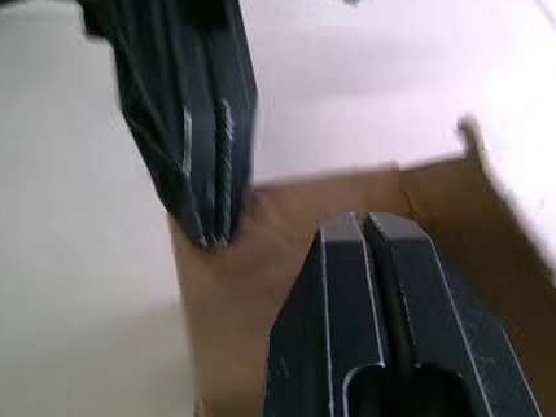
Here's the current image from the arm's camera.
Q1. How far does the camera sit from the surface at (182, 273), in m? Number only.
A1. 0.117

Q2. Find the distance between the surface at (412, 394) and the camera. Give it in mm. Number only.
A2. 60

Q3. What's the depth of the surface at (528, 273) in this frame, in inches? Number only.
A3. 3.5

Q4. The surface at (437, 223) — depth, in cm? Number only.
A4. 11.8

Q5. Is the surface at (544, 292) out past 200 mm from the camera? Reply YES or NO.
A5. NO

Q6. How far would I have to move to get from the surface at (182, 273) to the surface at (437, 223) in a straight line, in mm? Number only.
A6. 61

